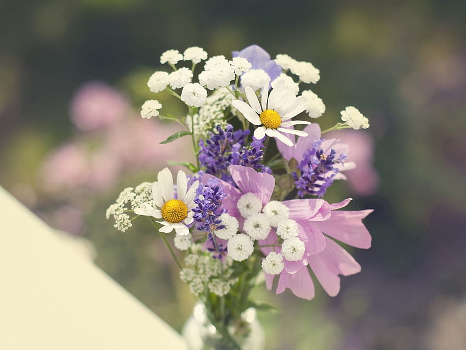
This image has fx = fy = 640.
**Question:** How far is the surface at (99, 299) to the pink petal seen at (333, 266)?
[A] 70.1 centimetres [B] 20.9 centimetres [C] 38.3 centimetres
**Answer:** B

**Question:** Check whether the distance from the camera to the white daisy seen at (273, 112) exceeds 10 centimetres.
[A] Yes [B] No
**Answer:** A

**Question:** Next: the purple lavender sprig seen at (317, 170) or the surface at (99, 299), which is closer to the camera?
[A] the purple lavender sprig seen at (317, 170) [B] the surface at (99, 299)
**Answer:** A

